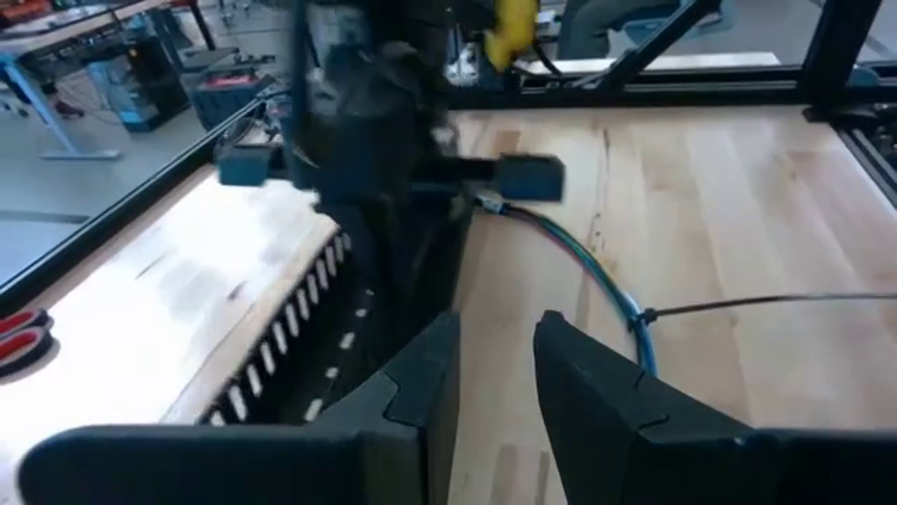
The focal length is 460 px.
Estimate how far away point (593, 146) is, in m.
0.497
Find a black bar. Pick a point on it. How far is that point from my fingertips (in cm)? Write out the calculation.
Where the fingertips would meet: at (493, 336), depth ≈ 11.0 cm
Black bar: at (838, 32), depth ≈ 45.6 cm
Forward = object depth - fingertip depth = 45.6 - 11.0 = 34.6 cm
Right of the fingertips ≈ 38.2 cm
Down from the fingertips ≈ -24.6 cm
Total distance = √(forward² + right² + down²) = √(34.6² + 38.2² + (-24.6)²) = 57.1 cm
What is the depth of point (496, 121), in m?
0.581
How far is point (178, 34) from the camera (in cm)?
435.4
